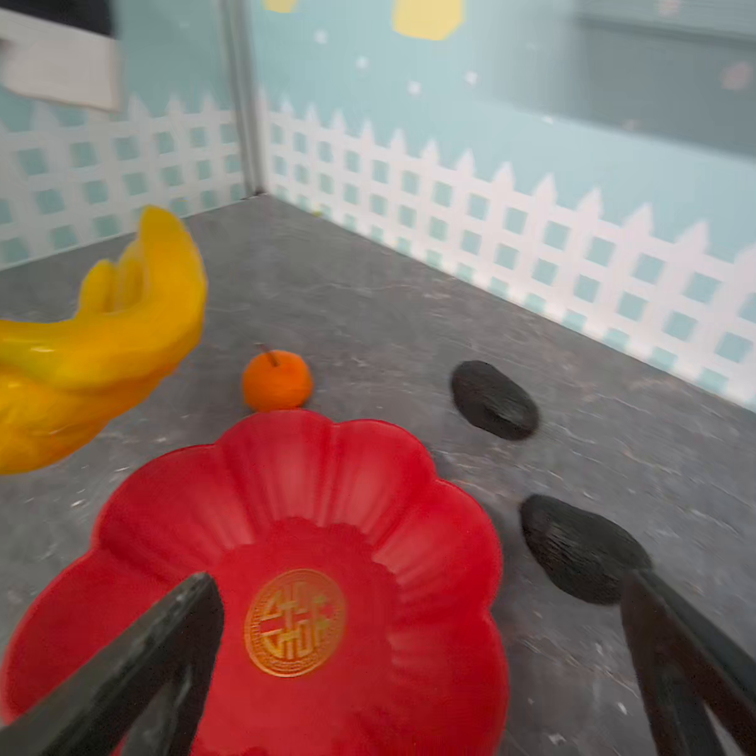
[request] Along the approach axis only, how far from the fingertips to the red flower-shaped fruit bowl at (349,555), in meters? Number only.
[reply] 0.155
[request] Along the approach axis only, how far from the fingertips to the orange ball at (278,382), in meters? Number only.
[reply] 0.273
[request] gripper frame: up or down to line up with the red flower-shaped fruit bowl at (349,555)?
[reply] down
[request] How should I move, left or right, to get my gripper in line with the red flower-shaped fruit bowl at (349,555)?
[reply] left
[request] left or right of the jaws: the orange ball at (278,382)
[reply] left
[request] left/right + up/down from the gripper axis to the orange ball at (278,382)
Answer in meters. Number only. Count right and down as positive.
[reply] [-0.125, 0.100]
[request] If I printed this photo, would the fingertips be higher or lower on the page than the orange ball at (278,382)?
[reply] lower
